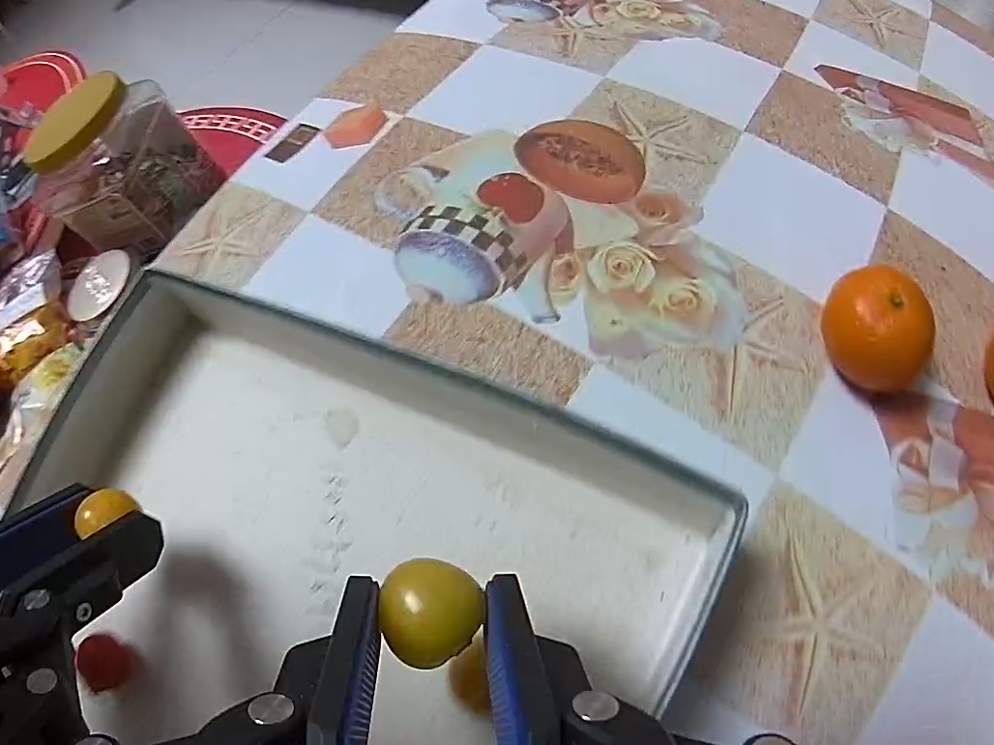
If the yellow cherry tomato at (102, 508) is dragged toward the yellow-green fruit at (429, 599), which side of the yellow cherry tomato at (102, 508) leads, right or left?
right

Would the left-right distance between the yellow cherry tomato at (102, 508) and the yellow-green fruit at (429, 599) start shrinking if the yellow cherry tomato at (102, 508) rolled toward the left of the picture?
no

